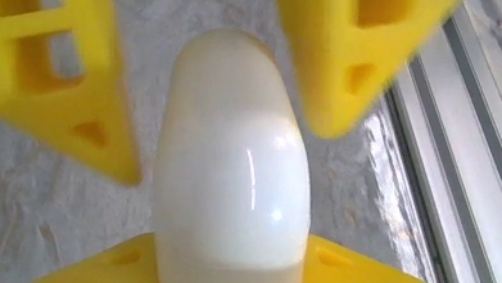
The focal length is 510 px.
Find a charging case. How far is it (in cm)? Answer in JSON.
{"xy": [235, 193], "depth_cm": 6.1}
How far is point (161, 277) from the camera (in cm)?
6.7
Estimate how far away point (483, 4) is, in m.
0.321
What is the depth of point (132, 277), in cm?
7.1
